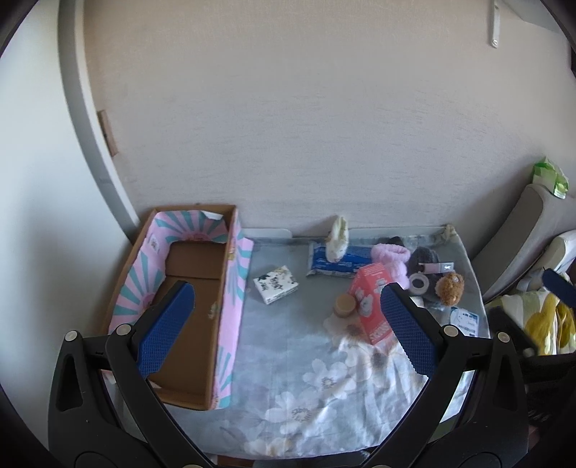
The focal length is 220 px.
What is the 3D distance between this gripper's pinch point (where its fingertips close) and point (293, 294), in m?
0.240

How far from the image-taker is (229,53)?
189 millimetres

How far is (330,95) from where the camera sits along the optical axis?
222 mm

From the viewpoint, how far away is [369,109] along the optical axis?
227 millimetres

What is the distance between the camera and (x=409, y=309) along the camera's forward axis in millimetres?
77

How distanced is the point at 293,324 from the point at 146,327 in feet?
0.937

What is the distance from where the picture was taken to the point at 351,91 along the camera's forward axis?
21.5 cm

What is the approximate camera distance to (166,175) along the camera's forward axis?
31.4 centimetres

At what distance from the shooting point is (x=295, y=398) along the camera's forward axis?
24.1 centimetres

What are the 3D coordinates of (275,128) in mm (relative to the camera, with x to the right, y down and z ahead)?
(-15, -130, 256)

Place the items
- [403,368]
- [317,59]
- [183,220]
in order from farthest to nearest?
[183,220], [403,368], [317,59]

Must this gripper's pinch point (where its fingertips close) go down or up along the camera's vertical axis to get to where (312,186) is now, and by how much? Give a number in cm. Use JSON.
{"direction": "up", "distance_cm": 10.0}

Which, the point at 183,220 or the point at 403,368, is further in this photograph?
the point at 183,220

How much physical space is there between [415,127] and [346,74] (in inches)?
4.76

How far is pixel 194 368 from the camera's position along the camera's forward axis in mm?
263

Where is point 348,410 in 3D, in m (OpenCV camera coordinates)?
(0.084, 0.247, 0.222)

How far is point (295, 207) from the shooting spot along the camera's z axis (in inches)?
13.47

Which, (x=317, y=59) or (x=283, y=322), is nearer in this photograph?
(x=317, y=59)

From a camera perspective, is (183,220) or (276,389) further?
(183,220)

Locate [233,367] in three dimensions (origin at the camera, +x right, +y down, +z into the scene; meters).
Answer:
(-0.078, 0.197, 0.271)

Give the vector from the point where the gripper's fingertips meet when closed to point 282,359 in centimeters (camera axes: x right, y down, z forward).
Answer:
(-0.7, 15.0, 15.2)

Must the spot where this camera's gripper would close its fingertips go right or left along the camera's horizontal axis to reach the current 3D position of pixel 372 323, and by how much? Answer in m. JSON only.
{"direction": "right", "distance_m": 0.125}

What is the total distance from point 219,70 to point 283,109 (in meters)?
0.096

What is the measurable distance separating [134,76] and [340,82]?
0.891ft

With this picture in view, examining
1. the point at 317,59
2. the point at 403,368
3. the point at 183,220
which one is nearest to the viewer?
the point at 317,59

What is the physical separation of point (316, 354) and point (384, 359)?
4.24 inches

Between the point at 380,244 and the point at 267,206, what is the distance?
0.215 meters
